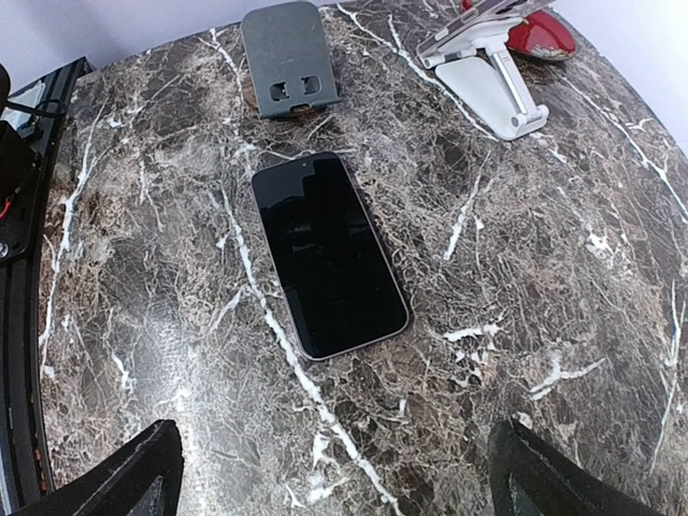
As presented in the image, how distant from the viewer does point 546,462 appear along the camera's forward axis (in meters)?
0.07

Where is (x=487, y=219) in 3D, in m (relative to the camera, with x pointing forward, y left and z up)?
(0.260, -0.115, 0.029)

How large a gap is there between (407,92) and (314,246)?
0.608ft

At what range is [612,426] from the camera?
19.2 centimetres

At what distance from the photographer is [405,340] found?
0.23m

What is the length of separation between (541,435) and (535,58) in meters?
0.40

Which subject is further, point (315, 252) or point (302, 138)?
point (302, 138)

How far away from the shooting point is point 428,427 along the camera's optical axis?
0.665ft

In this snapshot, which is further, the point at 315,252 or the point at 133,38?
the point at 133,38

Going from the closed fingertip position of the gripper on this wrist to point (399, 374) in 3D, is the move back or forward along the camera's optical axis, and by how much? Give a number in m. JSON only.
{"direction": "forward", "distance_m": 0.123}

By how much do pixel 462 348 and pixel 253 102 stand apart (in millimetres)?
267

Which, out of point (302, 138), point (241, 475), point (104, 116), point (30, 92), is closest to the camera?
point (241, 475)

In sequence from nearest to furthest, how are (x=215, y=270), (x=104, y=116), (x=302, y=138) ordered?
(x=215, y=270), (x=302, y=138), (x=104, y=116)

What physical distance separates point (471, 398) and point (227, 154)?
0.26 m

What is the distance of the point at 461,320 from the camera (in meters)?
0.23

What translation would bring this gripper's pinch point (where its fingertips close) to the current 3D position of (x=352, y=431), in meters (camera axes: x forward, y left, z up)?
(0.110, -0.010, -0.051)

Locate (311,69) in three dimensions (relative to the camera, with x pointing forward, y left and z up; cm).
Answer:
(28.3, 1.9, 16.0)

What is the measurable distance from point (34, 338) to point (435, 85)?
0.42 metres

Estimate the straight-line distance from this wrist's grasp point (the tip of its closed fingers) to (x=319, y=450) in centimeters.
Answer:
12.2

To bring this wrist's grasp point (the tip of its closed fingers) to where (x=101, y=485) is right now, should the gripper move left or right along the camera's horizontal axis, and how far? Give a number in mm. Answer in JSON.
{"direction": "left", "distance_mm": 49}

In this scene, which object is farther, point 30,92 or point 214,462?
point 30,92

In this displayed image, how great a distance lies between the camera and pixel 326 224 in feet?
0.81

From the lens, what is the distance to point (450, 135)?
0.29 meters

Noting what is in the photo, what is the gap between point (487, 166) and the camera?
281mm

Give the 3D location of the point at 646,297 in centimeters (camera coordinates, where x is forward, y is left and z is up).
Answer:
(23.0, -26.1, -3.2)

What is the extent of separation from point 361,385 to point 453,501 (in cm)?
9.5

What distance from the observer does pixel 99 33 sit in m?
0.36
